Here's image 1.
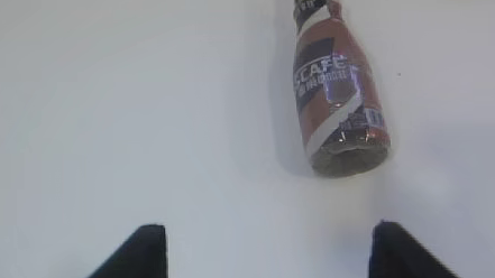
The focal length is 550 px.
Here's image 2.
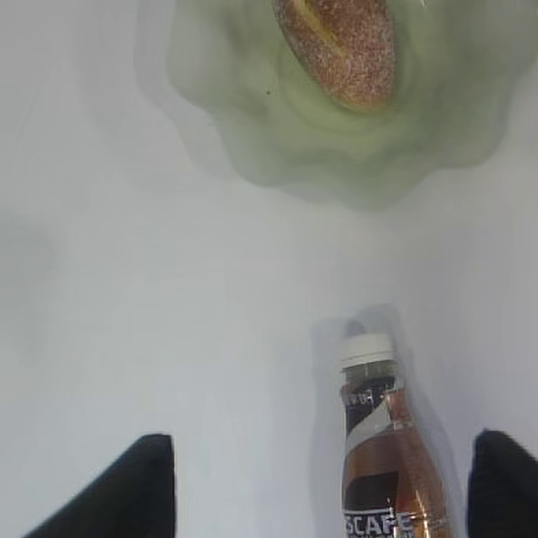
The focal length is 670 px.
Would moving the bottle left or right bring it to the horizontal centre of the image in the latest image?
left
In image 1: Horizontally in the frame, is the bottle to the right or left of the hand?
right
